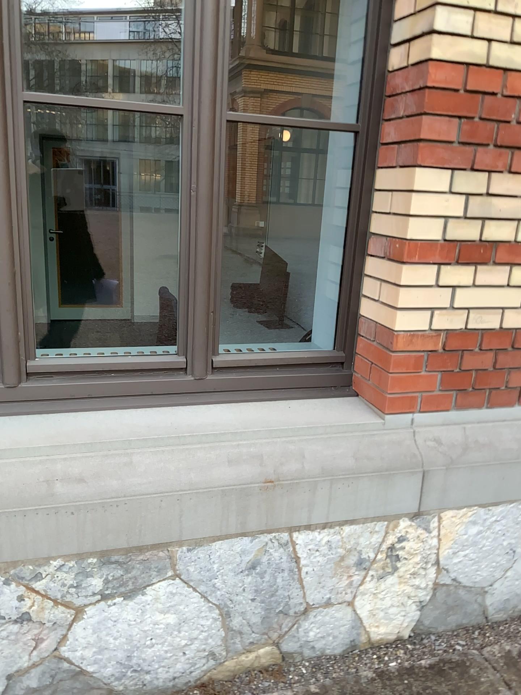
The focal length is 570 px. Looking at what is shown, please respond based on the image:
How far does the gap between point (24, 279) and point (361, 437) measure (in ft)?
3.75

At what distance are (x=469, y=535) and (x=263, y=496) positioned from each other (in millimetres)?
799

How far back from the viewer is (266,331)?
3.77 m

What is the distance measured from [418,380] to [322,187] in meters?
1.86

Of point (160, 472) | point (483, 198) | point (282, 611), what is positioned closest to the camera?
point (160, 472)

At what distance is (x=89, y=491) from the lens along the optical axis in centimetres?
156

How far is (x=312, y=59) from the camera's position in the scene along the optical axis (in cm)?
370

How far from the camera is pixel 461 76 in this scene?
5.39 feet

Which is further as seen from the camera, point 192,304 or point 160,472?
point 192,304

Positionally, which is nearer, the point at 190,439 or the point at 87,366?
the point at 190,439

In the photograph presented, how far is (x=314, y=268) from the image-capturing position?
351cm

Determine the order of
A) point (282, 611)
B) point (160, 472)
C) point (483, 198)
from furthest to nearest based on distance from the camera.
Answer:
point (282, 611), point (483, 198), point (160, 472)

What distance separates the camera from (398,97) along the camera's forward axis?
5.69 ft

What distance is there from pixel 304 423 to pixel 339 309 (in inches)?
18.2

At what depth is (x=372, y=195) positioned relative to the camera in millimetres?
1830

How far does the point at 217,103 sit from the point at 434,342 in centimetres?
100

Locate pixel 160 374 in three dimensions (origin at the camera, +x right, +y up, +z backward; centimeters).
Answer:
(-32, -11, -187)

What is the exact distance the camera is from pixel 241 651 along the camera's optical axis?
1865 mm

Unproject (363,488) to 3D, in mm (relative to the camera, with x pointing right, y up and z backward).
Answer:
(328, -469, -1807)

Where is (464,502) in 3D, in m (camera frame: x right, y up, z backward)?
(0.69, -0.55, -1.94)

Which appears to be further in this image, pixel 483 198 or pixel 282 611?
pixel 282 611

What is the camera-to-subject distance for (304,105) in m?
3.90

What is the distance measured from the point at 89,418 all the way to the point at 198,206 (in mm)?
716
